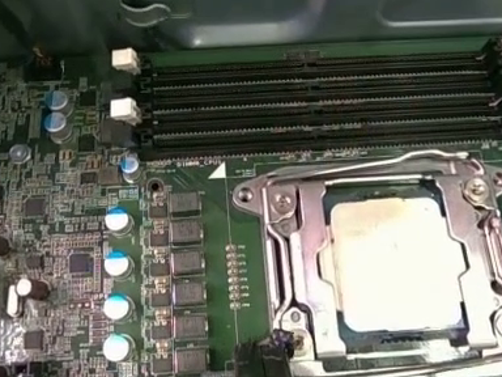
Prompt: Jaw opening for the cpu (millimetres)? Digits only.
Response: 50

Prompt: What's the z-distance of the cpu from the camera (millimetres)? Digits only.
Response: 174

